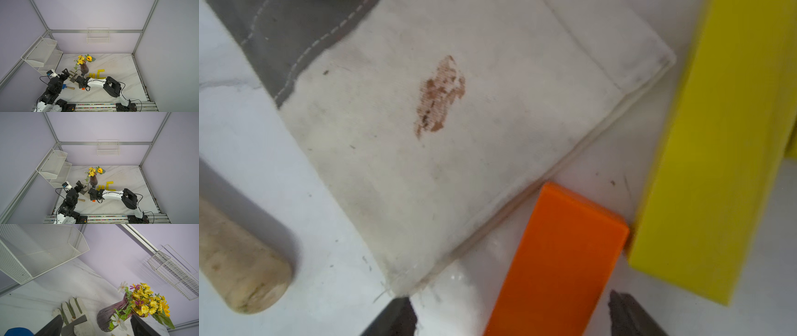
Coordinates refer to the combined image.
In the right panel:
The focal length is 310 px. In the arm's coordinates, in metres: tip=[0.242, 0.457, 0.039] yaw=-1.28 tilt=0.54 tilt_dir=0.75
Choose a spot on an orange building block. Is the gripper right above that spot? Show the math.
Orange building block: pixel (544, 298)
Where the gripper would land: (518, 300)
Offset right in the image ≈ 0.009 m
Offset up in the image ≈ 0.002 m
Image right, in the arm's axes = (cos(yaw), sin(yaw)) = (cos(-1.28), sin(-1.28)) = (0.287, -0.958)
Image up, in the arm's axes = (-sin(yaw), cos(yaw)) = (0.958, 0.287)
Move = offset right · image right + offset up · image up = 0.009 · (0.287, -0.958) + 0.002 · (0.958, 0.287) = (0.004, -0.008) m
Goal = tip + move = (0.242, 0.457) + (0.004, -0.008) = (0.246, 0.449) m
Length of the move = √(0.004² + (-0.008)²) = 0.009 m
Lined up (within 0.02 m)? 0.009 < 0.02, so yes
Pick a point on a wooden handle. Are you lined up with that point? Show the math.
Wooden handle: pixel (200, 235)
Where the gripper would land: (518, 300)
Offset right in the image ≈ -0.142 m
Offset up in the image ≈ 0.011 m
Image right, in the arm's axes = (cos(yaw), sin(yaw)) = (cos(-1.28), sin(-1.28)) = (0.287, -0.958)
Image up, in the arm's axes = (-sin(yaw), cos(yaw)) = (0.958, 0.287)
Move = offset right · image right + offset up · image up = -0.142 · (0.287, -0.958) + 0.011 · (0.958, 0.287) = (-0.030, 0.139) m
Goal = tip + move = (0.242, 0.457) + (-0.030, 0.139) = (0.212, 0.596) m
Length of the move = √((-0.030)² + 0.139²) = 0.142 m
Lined up (within 0.02 m)? 0.142 ≥ 0.02, so no
